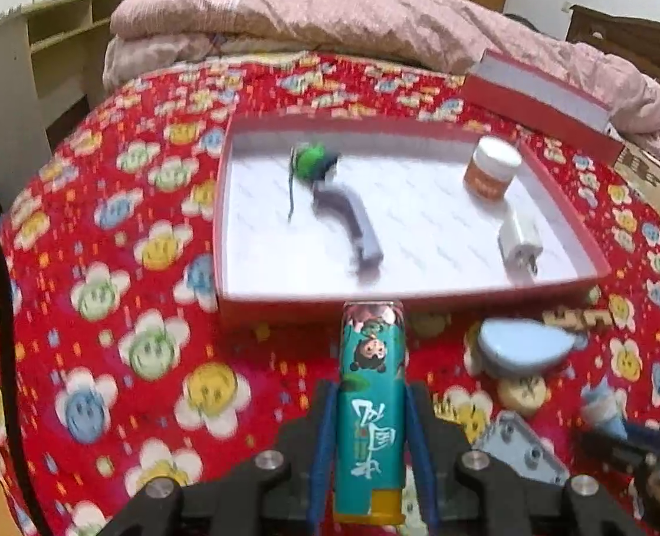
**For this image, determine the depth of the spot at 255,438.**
Roughly 16.1 cm.

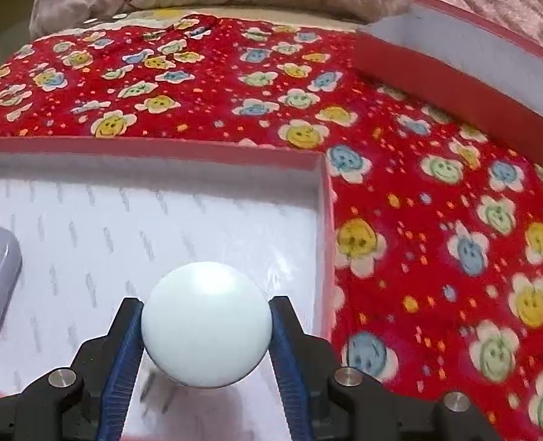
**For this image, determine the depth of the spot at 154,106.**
Roughly 31.2 cm.

